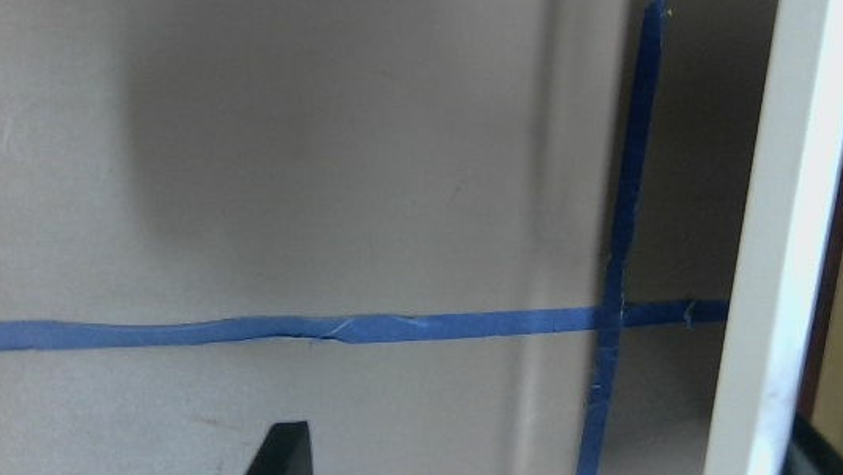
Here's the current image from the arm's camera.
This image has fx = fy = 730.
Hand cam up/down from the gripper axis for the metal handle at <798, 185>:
up
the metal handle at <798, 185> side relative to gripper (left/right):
right
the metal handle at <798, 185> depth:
13.4cm
